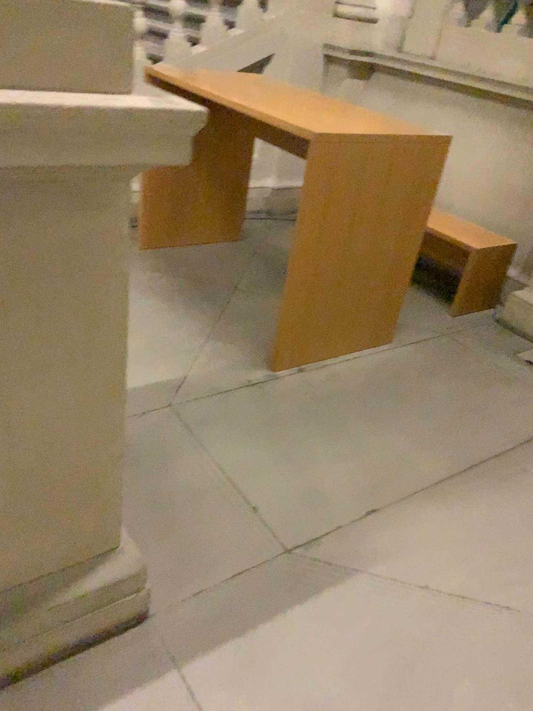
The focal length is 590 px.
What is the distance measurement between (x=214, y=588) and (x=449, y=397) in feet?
5.16

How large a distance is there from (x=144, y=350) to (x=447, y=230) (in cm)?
203

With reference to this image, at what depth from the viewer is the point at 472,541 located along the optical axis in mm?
2039

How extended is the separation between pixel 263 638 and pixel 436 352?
78.5 inches

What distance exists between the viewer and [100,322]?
1.16 metres

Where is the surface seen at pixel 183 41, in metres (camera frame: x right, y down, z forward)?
(-0.53, -1.98, 3.81)

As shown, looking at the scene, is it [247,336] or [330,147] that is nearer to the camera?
[330,147]

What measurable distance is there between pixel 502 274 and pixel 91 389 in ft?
10.5

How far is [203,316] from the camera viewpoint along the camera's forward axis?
10.4 feet

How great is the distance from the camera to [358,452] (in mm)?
2369

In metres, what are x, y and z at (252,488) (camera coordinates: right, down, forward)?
(-0.05, 0.50, 2.11)

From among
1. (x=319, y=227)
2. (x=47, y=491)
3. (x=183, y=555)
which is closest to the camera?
(x=47, y=491)

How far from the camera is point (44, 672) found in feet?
4.75

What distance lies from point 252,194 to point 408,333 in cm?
206

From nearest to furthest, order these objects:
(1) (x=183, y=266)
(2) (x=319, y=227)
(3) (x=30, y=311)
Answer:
1. (3) (x=30, y=311)
2. (2) (x=319, y=227)
3. (1) (x=183, y=266)

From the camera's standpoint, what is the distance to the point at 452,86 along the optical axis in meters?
4.09

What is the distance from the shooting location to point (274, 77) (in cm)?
437

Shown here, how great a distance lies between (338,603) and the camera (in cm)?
175

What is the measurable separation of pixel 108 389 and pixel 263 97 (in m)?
2.36

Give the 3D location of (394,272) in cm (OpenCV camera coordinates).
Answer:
(64, -38, 295)

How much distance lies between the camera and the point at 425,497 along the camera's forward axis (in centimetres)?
221

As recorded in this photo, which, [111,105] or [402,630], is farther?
[402,630]

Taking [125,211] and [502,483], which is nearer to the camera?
[125,211]
